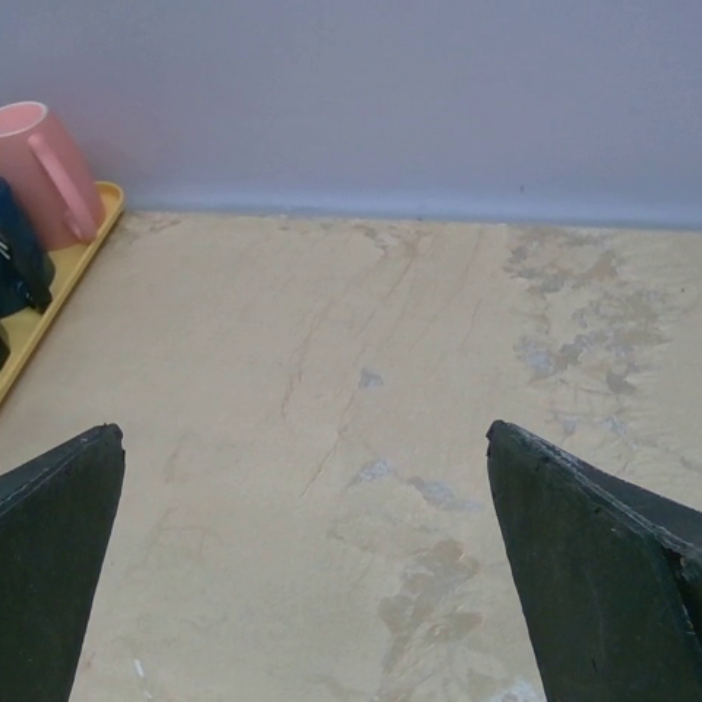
Suppose the pink mug is slid to the left in the camera's view while the gripper stays still. Relative to the gripper, is the pink mug moving away from it or toward it?

away from it

If a grasp were aimed at the exact centre of this view, on which side of the gripper would the pink mug be, left or right?

left

